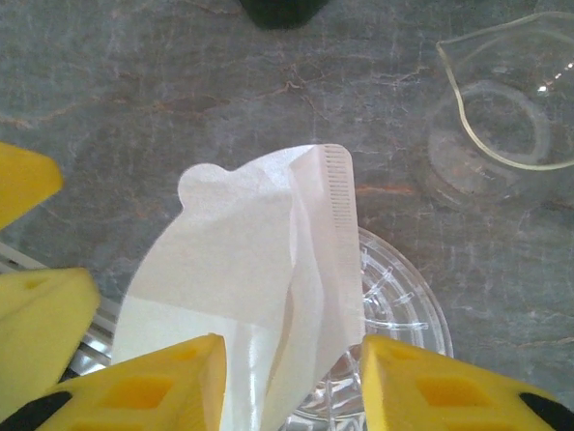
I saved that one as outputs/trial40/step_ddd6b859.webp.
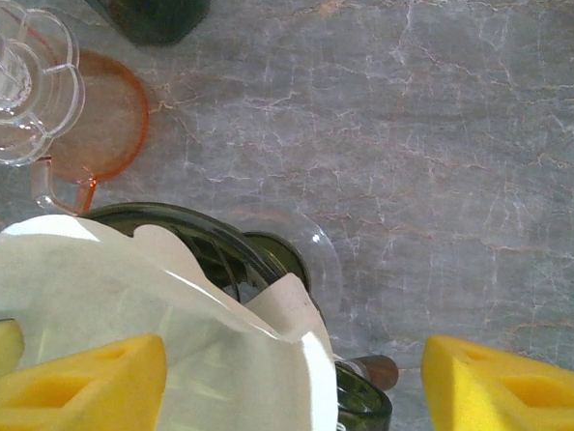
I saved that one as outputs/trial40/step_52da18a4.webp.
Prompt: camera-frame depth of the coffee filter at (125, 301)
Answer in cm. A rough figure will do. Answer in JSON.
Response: {"result_cm": 11}

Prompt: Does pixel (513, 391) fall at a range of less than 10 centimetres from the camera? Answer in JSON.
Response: {"result": true}

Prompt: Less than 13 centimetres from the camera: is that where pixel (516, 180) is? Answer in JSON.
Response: {"result": false}

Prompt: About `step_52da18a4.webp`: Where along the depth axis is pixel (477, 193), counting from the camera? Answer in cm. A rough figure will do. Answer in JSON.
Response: {"result_cm": 27}

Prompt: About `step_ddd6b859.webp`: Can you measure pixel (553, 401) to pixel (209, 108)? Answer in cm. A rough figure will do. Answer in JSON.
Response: {"result_cm": 32}

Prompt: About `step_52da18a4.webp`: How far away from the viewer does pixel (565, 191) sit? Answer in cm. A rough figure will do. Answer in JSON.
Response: {"result_cm": 26}

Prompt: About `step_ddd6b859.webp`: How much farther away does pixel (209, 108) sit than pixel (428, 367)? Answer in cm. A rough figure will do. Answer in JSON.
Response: {"result_cm": 26}

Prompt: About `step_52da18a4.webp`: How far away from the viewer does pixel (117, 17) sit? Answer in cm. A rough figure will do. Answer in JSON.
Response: {"result_cm": 27}

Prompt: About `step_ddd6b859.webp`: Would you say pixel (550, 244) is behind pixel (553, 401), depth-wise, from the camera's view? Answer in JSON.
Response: {"result": true}

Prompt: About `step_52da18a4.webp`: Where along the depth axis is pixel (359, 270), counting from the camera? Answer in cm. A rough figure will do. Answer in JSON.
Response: {"result_cm": 28}

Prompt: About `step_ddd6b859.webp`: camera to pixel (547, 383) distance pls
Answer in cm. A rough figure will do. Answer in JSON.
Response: {"result_cm": 26}

